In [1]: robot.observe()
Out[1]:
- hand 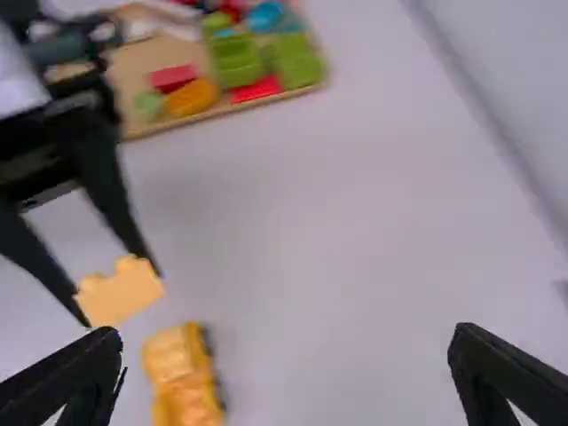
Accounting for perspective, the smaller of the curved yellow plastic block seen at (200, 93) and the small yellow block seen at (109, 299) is the small yellow block.
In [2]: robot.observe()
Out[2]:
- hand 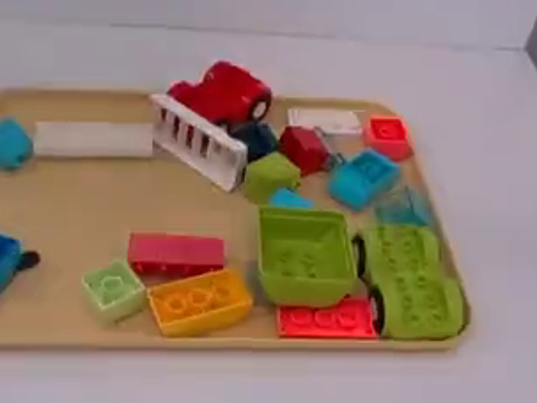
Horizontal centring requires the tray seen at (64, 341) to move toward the right.
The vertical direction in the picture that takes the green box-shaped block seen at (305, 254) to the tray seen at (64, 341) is down.
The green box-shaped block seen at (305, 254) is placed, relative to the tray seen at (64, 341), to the right in this shot.
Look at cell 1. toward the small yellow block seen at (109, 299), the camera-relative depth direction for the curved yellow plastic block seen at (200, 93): closer
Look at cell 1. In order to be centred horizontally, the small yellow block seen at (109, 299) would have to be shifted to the right.
